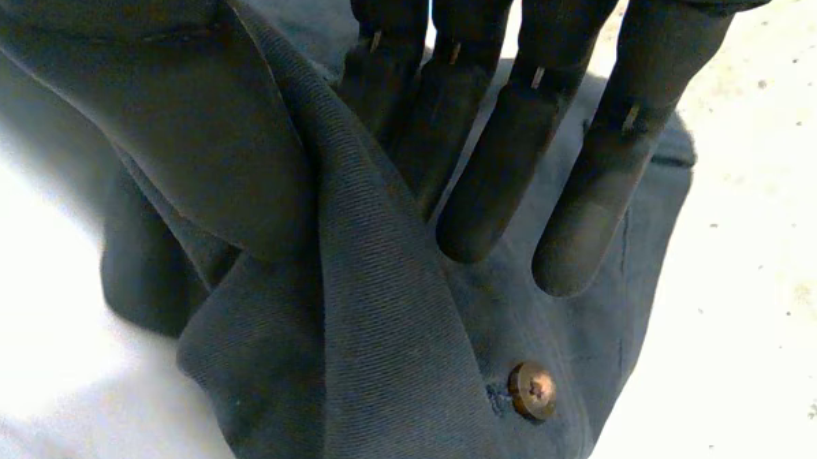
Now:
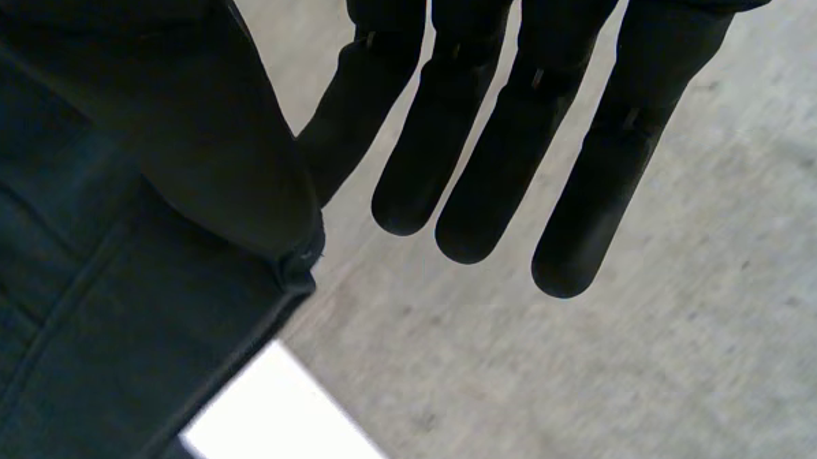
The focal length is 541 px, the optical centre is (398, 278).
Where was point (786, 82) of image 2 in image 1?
out of view
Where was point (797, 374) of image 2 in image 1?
out of view
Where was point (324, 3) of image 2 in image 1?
out of view
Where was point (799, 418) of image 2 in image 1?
out of view
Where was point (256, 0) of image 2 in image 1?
out of view
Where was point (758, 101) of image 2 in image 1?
out of view
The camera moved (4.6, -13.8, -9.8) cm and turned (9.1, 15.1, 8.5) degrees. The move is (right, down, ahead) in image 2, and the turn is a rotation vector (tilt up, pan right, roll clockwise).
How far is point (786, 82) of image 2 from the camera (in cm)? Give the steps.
In image 1: out of view, so can't triangulate
Estimated depth ≈ 56.7 cm
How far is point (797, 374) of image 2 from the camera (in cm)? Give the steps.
In image 1: out of view, so can't triangulate
Estimated depth ≈ 55.3 cm
